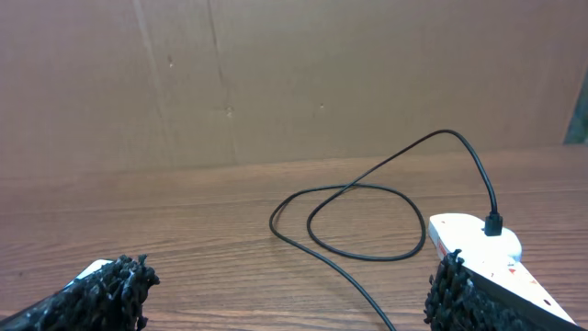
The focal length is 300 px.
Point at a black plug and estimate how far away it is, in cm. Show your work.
Position in the image: (492, 228)
Edges: (493, 212), (493, 235)
Size in the image = 235 − 212 = 23 px
Real size ≈ 2.3 cm
Distance = focal length × real size / size in the image = 300 × 2.3 / 23 = 30.0 cm
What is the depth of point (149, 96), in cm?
60.3
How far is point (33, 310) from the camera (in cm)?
5.9
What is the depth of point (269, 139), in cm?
61.5
